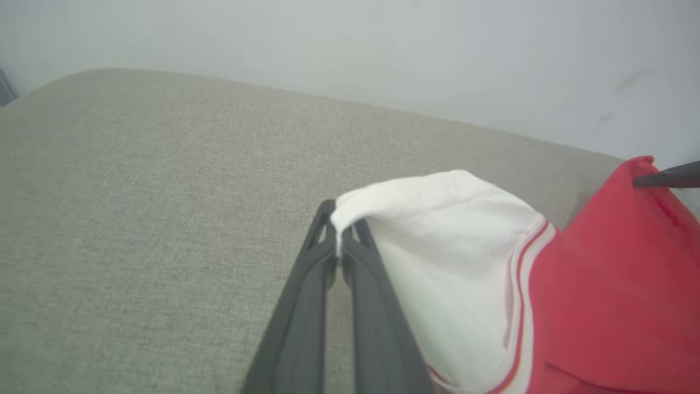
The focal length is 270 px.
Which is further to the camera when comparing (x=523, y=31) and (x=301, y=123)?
(x=523, y=31)

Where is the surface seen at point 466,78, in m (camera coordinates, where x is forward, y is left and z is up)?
(0.599, -0.260, 0.244)

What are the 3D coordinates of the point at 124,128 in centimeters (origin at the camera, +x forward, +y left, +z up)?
(26.4, 22.9, 6.0)

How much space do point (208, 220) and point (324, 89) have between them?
1.536 feet

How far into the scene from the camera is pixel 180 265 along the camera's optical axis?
0.175 meters

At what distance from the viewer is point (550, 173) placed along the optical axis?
362 mm

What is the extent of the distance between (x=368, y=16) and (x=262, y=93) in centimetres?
28.7

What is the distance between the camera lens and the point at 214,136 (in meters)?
0.277

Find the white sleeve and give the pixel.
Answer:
(437, 256)

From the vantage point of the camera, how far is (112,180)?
212 mm

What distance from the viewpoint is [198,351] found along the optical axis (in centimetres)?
14.6

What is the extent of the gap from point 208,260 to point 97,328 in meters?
0.067

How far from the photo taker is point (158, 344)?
0.144 metres

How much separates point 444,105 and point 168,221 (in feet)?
2.003

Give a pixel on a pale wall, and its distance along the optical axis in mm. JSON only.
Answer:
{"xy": [383, 48], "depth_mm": 550}

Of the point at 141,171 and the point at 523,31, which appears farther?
the point at 523,31

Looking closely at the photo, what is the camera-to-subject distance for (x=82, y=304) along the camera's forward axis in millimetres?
148

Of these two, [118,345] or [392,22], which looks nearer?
[118,345]

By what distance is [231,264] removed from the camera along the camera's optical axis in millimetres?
183
